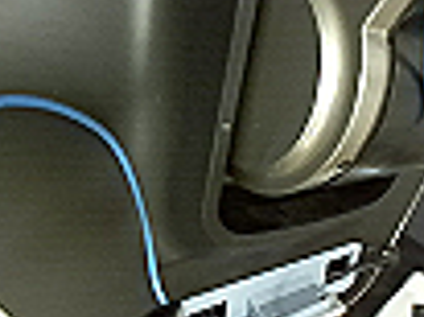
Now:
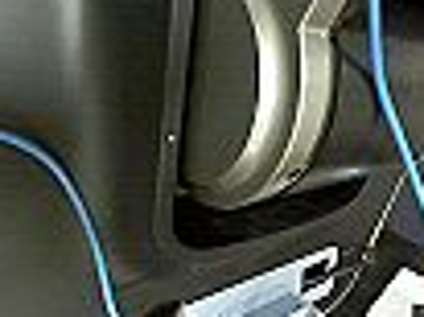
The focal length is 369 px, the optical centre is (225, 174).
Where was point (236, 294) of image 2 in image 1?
[264, 281]
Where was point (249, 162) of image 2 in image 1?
[301, 152]
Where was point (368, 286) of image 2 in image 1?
[382, 286]
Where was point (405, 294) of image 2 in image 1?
[415, 297]
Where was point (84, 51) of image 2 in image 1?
[150, 41]
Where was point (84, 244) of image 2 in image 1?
[135, 224]
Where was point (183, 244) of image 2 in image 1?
[226, 228]
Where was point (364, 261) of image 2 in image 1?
[386, 258]
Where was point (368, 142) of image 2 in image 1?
[412, 137]
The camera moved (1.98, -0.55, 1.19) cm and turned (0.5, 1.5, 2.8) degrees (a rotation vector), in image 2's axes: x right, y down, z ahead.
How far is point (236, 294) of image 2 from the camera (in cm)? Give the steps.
Match in image 1: (264, 281)
Lens distortion: small
With the camera's turn undone = (264, 281) rotated by (-0.5, -1.5, -2.8) degrees = (260, 282)
Parallax in x = 260 - 236 = 24 px
Pixels from centre = 260 - 225 = 35 px
Depth = (focal length * move right - pixels from centre * move ahead) / parallax = (369 * 1.98 - 35 * 1.19) / 24 = (730.62 - 41.65) / 24 = 688.97 / 24 = 28.7 cm
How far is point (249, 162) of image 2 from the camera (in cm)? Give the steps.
Match in image 1: (301, 152)
Lens distortion: small
With the camera's turn undone = (301, 152) rotated by (-0.5, -1.5, -2.8) degrees = (290, 152)
Parallax in x = 290 - 249 = 41 px
Pixels from centre = 290 - 225 = 65 px
Depth = (focal length * move right - pixels from centre * move ahead) / parallax = (369 * 1.98 - 65 * 1.19) / 41 = (730.62 - 77.35) / 41 = 653.27 / 41 = 15.9 cm
